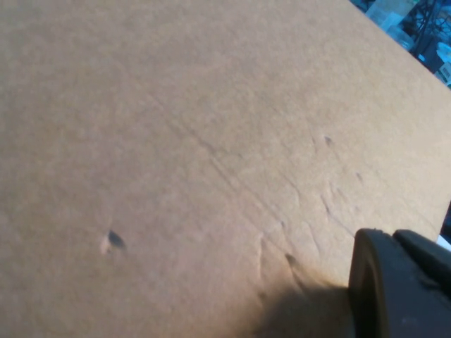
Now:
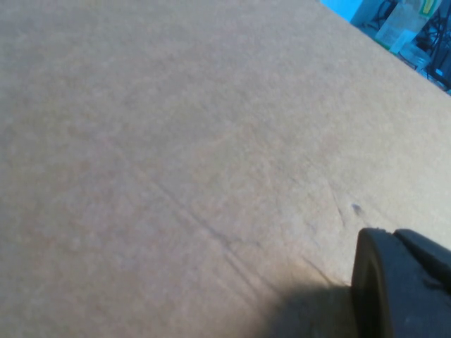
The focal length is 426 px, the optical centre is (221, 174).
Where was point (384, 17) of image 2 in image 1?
[372, 0]
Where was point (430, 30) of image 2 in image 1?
[417, 16]
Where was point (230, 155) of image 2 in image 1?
[219, 82]
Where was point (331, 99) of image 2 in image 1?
[313, 48]
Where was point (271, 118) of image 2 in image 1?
[257, 56]
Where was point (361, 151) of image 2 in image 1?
[336, 95]
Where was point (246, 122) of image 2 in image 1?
[234, 56]
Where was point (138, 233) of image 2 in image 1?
[136, 132]
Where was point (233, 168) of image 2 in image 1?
[221, 93]
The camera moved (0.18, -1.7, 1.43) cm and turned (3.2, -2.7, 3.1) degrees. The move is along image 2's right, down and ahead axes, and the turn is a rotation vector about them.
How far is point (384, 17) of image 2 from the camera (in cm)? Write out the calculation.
Match in image 1: (372, 0)
Lens distortion: small
Without the rotation = (372, 0) rotated by (-3.2, 2.7, -3.1) degrees = (382, 16)
Parallax in x = 382 - 384 = -2 px, too small to triangulate
Estimated depth ≈ 220.9 cm
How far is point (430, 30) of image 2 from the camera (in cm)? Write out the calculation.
Match in image 1: (417, 16)
Lens distortion: small
Without the rotation = (417, 16) rotated by (-3.2, 2.7, -3.1) degrees = (429, 28)
Parallax in y = 28 - 30 = -2 px, too small to triangulate
Estimated depth ≈ 239.9 cm
